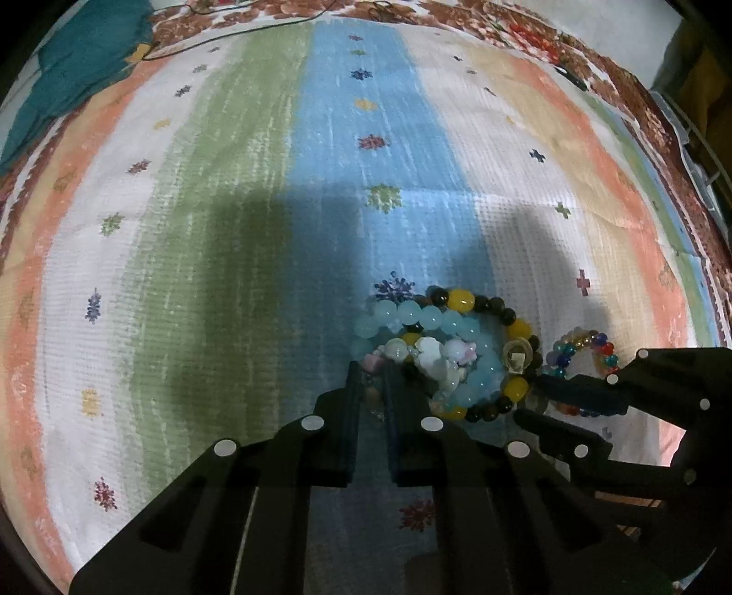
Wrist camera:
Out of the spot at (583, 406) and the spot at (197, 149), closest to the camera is the spot at (583, 406).
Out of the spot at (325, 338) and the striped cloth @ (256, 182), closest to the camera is the spot at (325, 338).
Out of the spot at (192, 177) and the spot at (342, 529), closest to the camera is the spot at (342, 529).
